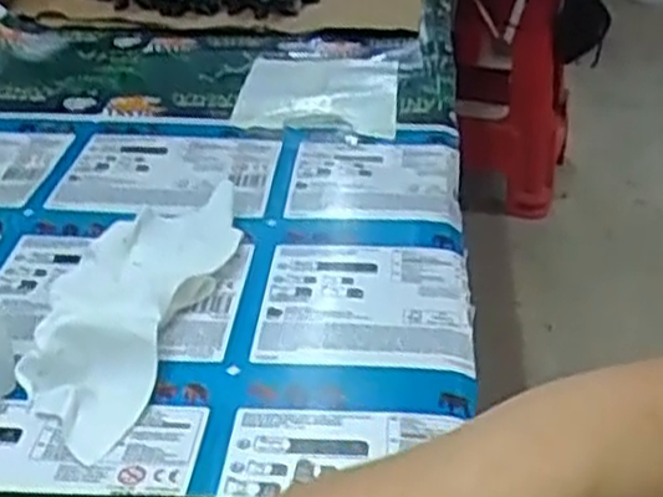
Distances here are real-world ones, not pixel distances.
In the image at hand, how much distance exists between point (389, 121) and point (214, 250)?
22.5 centimetres

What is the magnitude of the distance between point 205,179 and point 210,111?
0.111 m

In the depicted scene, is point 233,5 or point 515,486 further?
point 233,5

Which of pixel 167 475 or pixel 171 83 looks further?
pixel 171 83

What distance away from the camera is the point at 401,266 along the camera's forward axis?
51.0 cm

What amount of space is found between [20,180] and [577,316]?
1376 millimetres

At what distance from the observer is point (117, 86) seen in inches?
29.44

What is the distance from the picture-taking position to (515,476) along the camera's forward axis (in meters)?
0.271

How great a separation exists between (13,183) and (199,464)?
0.959ft

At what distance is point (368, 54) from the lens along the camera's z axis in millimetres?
809

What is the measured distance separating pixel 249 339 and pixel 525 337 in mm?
1332

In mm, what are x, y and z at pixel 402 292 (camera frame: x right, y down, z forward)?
(37, 23, 490)

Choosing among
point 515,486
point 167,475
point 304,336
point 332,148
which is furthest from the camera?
point 332,148

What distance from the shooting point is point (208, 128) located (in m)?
0.672

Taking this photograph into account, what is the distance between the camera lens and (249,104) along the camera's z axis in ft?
2.328

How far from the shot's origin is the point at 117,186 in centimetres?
59.5

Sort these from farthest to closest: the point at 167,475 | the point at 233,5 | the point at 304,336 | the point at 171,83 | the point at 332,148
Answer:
1. the point at 233,5
2. the point at 171,83
3. the point at 332,148
4. the point at 304,336
5. the point at 167,475

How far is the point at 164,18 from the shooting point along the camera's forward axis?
2.964 ft

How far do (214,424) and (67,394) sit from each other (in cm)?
6.4

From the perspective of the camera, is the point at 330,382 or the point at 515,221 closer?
the point at 330,382

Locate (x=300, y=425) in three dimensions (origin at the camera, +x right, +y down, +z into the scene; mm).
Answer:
(-13, 76, 401)

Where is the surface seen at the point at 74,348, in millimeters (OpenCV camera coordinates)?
(-115, 45, 420)

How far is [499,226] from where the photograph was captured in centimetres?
207.8
